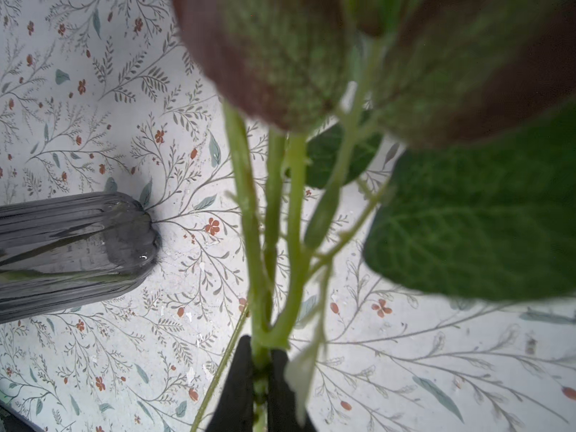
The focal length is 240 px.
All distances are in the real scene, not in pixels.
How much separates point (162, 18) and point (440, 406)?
0.39 metres

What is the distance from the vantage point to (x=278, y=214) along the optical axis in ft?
0.28

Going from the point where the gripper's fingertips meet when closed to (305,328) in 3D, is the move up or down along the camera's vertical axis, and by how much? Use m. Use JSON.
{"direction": "down", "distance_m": 0.036}

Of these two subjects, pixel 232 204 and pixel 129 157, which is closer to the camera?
pixel 232 204

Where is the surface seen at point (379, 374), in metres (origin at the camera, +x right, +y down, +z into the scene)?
(0.066, 0.108, 0.187)

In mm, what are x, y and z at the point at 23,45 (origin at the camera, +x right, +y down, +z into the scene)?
(-381, -229, 306)

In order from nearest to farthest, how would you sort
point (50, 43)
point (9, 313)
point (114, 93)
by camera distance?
point (9, 313), point (114, 93), point (50, 43)

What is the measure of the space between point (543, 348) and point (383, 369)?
0.09 m

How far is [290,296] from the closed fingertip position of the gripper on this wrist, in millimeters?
24

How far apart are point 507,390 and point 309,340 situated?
4.84 inches

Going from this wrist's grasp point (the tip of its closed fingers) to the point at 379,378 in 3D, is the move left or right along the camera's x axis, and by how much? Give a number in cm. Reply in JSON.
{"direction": "right", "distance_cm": 7.5}

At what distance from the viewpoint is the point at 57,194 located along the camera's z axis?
0.30 m

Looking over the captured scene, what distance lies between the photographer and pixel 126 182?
257 millimetres

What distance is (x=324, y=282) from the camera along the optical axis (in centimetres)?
19.2

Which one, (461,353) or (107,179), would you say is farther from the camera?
(107,179)

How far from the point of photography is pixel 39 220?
161mm

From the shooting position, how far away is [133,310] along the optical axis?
0.868 ft

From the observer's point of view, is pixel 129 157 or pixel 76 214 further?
pixel 129 157

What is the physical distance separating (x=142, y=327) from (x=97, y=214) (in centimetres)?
13.6

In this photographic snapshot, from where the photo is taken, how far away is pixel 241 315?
221 millimetres

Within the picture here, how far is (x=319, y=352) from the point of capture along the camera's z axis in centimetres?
19.6

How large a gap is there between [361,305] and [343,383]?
0.200ft

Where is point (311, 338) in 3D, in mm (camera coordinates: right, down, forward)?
(18, 92, 199)

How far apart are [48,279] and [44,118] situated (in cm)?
26.8

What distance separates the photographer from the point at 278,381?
0.07 m

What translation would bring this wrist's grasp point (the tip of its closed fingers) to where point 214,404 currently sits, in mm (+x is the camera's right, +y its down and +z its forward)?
(-64, 125, 141)

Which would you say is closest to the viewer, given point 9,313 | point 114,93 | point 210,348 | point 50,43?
point 9,313
